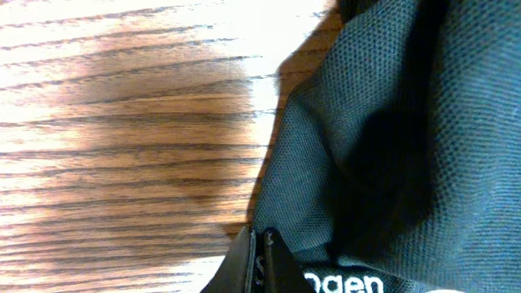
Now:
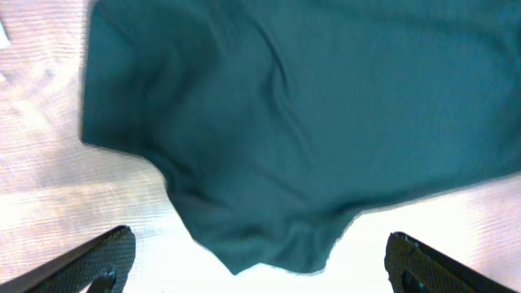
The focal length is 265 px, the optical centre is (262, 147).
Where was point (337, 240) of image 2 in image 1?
out of view
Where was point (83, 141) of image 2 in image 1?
out of view
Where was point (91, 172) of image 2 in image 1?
out of view
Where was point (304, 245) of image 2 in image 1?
out of view
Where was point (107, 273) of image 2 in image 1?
on the gripper
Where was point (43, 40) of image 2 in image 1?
out of view
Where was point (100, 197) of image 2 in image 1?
out of view
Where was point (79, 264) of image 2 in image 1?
on the gripper
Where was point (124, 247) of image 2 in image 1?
on the gripper
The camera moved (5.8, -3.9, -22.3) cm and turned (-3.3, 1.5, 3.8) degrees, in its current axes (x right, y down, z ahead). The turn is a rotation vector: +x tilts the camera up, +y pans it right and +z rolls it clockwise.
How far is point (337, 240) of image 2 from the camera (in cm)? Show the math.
In image 1: out of view, so can't triangulate
Estimated depth ≈ 37.1 cm
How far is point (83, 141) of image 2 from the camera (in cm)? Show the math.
In image 1: out of view, so can't triangulate
Estimated depth ≈ 27.8 cm
